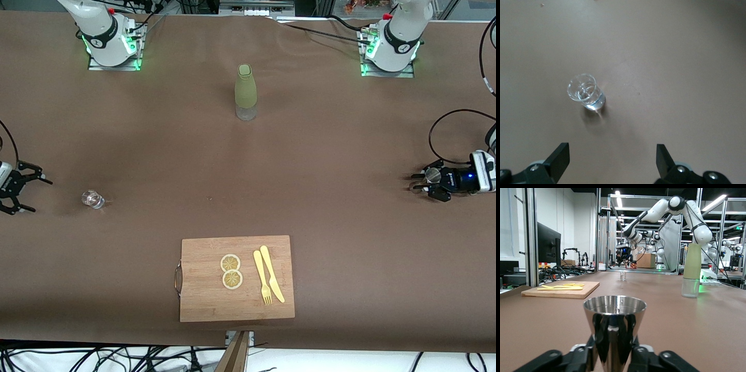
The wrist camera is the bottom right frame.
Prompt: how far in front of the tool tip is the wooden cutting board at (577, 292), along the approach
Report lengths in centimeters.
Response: 40.8

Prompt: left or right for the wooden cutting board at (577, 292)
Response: left

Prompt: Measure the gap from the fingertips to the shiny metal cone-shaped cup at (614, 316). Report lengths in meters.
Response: 0.080

